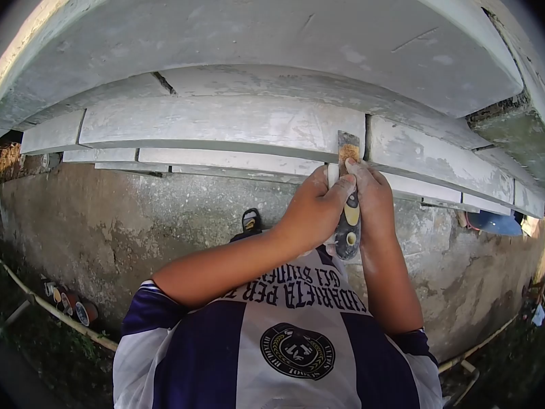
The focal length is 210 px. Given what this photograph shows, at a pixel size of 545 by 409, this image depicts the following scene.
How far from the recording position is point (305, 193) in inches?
9.58

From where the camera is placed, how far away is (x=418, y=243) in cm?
140.6

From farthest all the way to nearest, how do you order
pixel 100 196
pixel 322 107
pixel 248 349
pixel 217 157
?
pixel 100 196 > pixel 217 157 > pixel 322 107 > pixel 248 349

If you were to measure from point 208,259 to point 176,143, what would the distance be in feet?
0.79

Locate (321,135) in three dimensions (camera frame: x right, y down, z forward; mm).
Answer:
(75, -107, 307)

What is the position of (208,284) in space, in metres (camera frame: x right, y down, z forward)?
(-0.081, 0.102, 0.245)

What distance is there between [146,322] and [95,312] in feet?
7.44

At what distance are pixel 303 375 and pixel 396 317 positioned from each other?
0.627 ft

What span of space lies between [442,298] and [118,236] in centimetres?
324.6

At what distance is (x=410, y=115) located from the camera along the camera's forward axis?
0.26 metres

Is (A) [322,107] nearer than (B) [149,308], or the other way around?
(B) [149,308]

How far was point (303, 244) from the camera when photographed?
0.748 feet

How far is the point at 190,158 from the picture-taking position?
589mm

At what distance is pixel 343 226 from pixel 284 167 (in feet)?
1.28

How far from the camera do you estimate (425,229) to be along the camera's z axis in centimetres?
140.1

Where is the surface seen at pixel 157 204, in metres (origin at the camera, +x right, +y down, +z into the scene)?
(-0.864, -0.003, 1.404)

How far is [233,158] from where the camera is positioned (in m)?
0.58

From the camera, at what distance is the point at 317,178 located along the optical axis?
25.3cm

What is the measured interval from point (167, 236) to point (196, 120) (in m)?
1.37

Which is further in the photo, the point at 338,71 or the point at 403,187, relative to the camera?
the point at 403,187

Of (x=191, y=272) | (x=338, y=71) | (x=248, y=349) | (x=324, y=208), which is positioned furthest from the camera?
(x=191, y=272)

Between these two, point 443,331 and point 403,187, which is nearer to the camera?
point 403,187

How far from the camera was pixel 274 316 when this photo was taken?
0.21 meters
